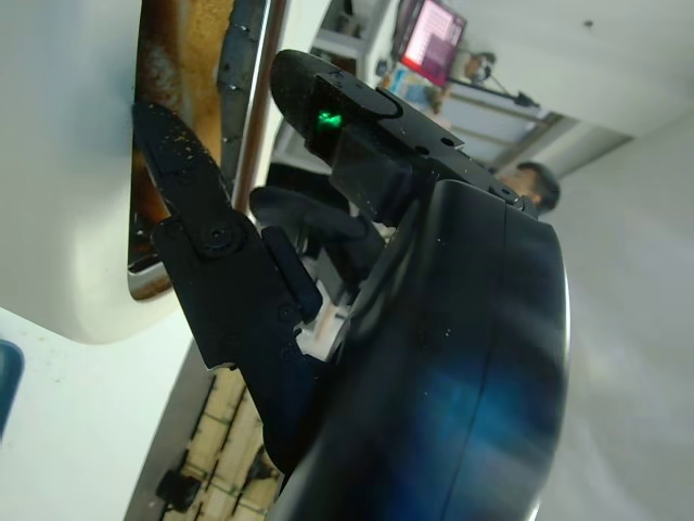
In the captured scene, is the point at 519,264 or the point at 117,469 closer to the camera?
the point at 519,264

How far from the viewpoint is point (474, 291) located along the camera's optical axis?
62mm

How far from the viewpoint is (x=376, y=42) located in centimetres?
117.1

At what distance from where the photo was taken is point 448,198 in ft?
0.241

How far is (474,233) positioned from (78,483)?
1.884ft

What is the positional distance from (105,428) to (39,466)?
9.4cm

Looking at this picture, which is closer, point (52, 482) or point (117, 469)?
point (52, 482)

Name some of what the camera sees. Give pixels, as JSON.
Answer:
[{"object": "toast", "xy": [168, 65]}]

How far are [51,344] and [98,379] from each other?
0.339ft

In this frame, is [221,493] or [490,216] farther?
[221,493]

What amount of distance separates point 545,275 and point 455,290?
0.074ft

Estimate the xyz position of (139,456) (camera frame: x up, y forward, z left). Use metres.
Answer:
(-0.353, 0.566, 0.344)

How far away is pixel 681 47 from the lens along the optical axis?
8.213 ft

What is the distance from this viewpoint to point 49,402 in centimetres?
29.6

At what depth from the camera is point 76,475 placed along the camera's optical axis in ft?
1.294

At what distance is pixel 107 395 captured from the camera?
1.268 ft

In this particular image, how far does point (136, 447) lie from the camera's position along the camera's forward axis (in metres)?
0.537

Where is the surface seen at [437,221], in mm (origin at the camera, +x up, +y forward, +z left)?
(7, 69, -22)
